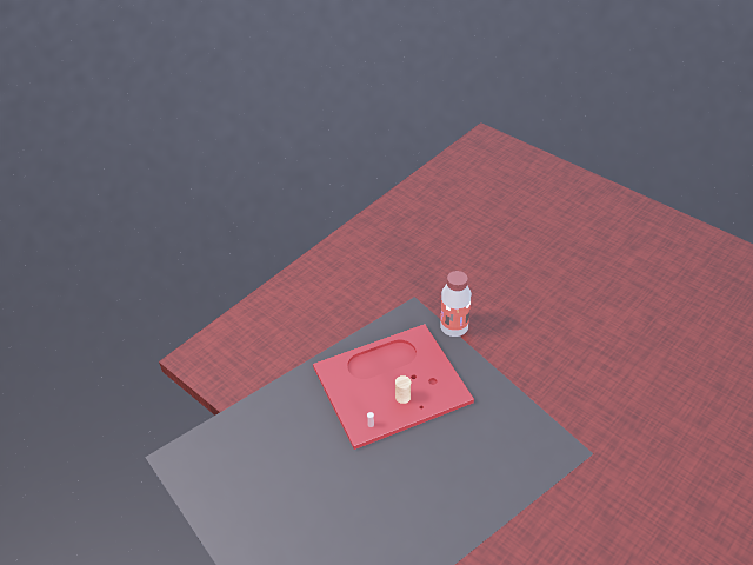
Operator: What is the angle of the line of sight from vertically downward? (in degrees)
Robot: 45
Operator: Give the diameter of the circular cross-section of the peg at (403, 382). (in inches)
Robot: 0.9
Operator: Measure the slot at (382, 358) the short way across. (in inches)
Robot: 2.0
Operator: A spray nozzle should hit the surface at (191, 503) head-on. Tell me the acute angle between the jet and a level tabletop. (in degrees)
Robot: 90
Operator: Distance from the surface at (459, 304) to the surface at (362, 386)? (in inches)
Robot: 7.4
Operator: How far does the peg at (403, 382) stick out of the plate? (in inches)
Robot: 1.4
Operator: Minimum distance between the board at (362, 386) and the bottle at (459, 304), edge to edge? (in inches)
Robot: 0.9
